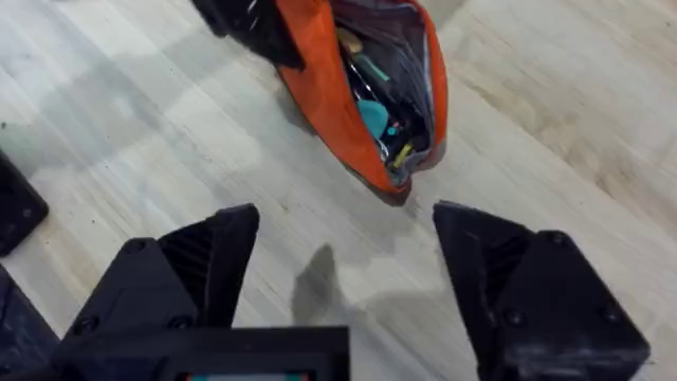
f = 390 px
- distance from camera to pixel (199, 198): 38.7 cm
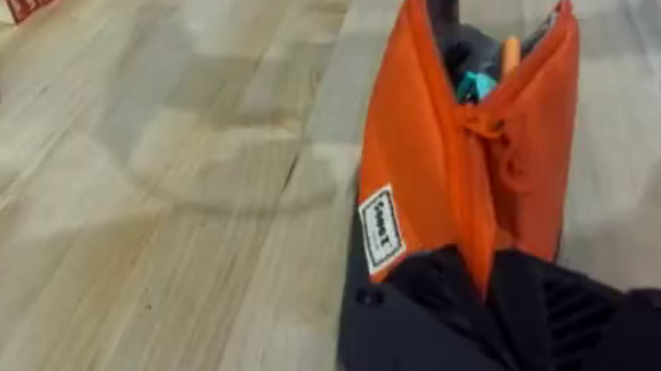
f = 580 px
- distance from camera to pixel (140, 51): 41.0 cm
